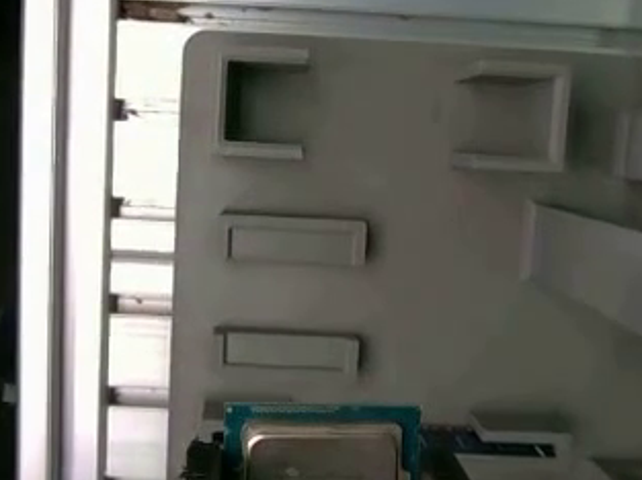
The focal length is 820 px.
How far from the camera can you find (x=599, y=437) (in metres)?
0.349

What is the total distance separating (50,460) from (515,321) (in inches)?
8.01

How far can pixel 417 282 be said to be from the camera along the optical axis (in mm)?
334

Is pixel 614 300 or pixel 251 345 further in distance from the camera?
pixel 251 345

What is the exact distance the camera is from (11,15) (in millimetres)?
1111

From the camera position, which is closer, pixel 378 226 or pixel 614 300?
pixel 614 300

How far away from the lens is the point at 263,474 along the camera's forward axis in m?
0.154

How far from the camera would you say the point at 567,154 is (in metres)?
0.332

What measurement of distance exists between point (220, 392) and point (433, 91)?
0.490 feet

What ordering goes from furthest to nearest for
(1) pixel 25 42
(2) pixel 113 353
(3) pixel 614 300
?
1. (2) pixel 113 353
2. (1) pixel 25 42
3. (3) pixel 614 300

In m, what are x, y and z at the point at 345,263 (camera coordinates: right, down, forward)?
(0.009, 0.009, 0.321)

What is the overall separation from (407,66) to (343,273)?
86 mm

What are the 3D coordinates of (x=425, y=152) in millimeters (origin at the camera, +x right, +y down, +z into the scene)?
(42, -35, 327)

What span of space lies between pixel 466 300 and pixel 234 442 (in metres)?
0.197

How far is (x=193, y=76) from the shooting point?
317 mm

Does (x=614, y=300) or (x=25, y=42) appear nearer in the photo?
(x=614, y=300)

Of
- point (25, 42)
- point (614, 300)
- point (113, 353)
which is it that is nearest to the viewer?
point (614, 300)

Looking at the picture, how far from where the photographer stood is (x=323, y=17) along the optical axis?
326mm

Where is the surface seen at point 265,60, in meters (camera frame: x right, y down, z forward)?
(-0.020, -0.063, 0.284)

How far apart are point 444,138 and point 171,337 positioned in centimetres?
13.7

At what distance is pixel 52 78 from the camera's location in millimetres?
318

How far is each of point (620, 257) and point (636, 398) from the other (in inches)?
5.06

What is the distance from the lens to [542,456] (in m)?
0.321
